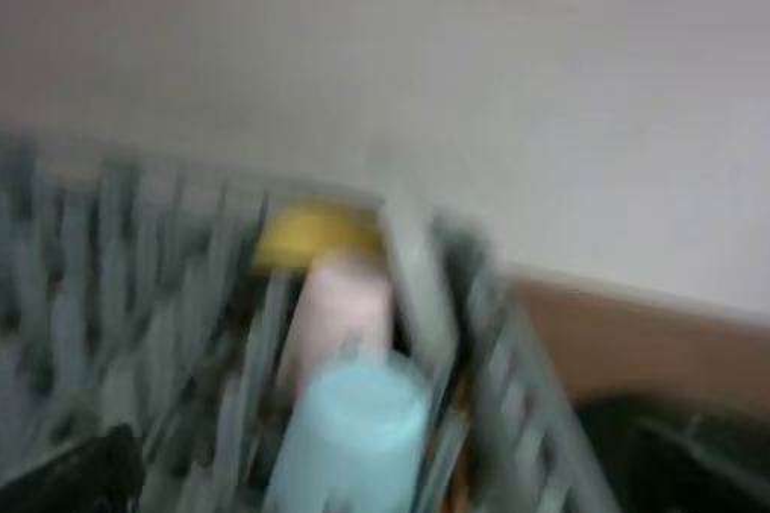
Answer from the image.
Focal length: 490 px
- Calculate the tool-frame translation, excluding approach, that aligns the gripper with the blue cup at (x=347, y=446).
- The gripper should go 1.5 cm left and 8.3 cm down.
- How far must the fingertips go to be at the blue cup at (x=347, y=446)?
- It's 11.7 cm.
